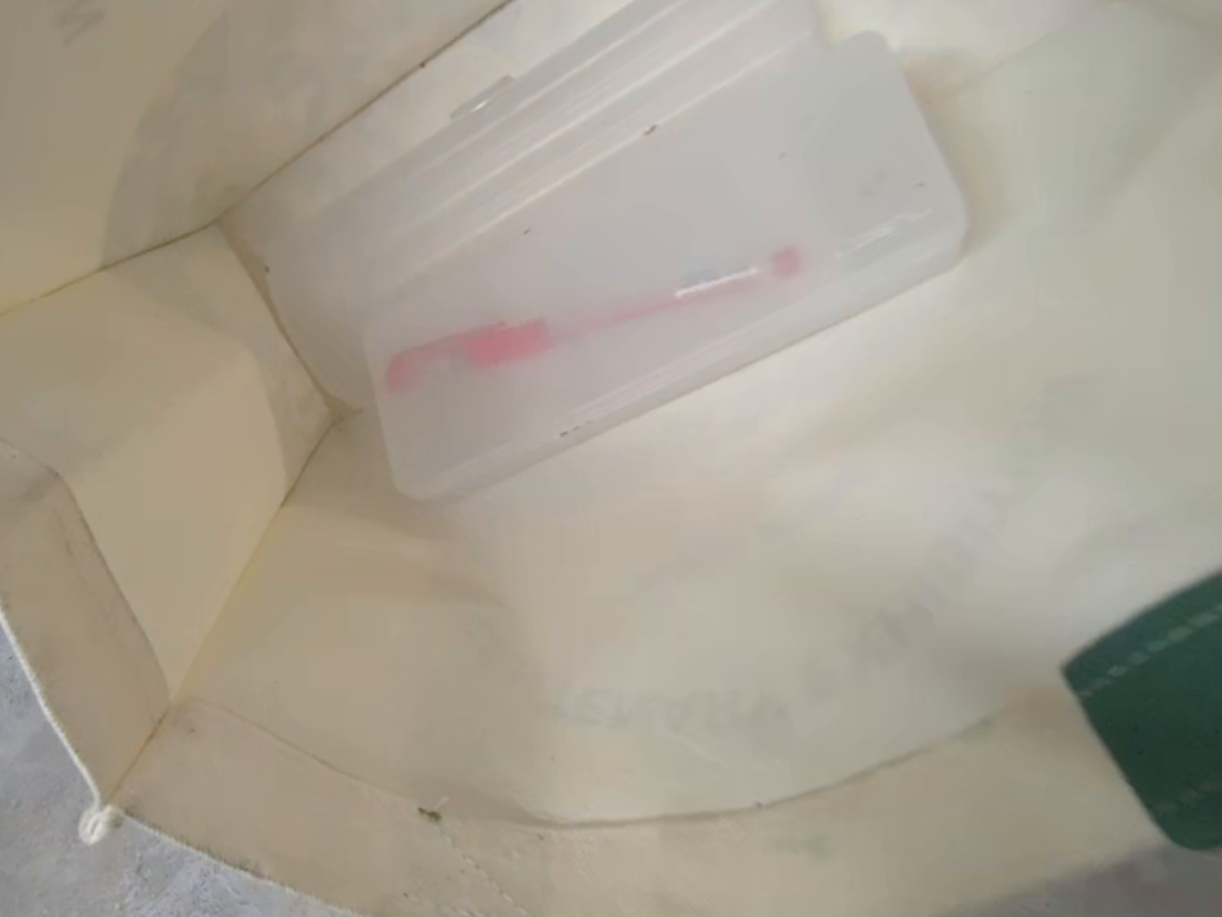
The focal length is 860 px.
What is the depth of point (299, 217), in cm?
33.0
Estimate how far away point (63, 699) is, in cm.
17.5
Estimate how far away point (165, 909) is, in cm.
33.1
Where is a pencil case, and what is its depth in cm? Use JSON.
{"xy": [616, 224], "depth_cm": 28.3}
